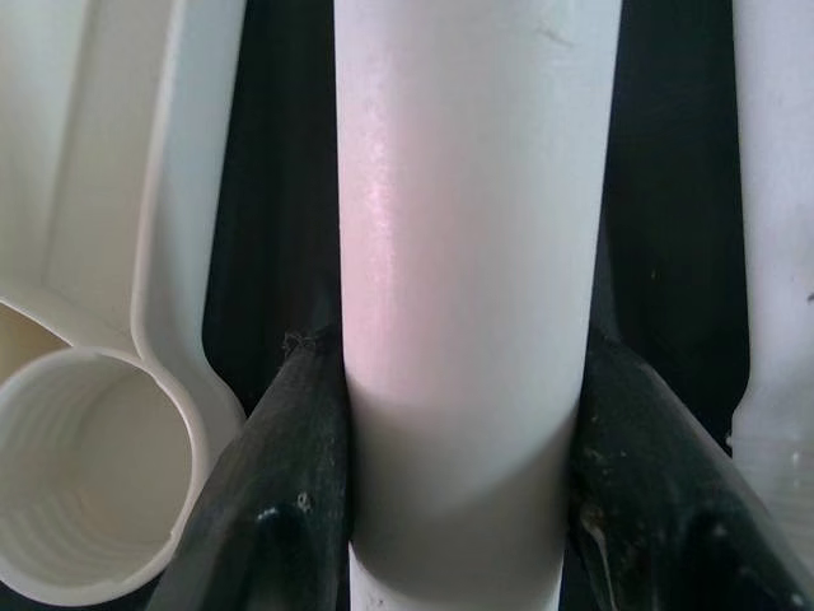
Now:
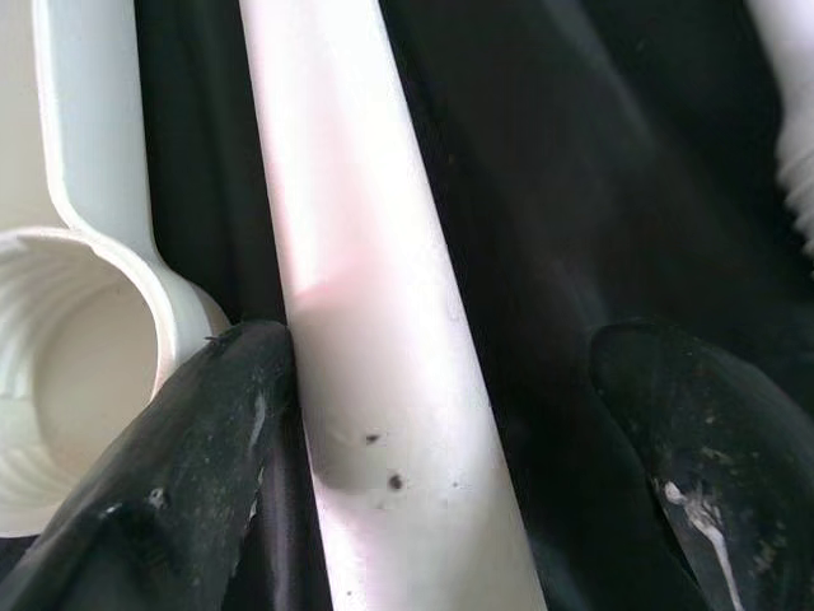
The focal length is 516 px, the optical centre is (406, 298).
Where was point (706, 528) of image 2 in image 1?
on the gripper
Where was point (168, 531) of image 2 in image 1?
on the gripper
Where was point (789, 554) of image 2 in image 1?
on the gripper
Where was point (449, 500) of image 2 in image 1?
out of view
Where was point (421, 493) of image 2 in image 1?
out of view
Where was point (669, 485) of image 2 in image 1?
on the gripper
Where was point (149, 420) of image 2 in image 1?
on the gripper
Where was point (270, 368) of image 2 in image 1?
on the gripper
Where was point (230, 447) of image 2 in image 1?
on the gripper
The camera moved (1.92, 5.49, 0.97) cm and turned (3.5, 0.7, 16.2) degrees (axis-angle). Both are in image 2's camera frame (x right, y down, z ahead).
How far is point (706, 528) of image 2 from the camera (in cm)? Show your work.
Match in image 1: it moves with the camera, so can't triangulate
Estimated depth ≈ 6.3 cm
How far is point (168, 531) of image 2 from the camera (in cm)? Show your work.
Match in image 1: it moves with the camera, so can't triangulate
Estimated depth ≈ 5.7 cm
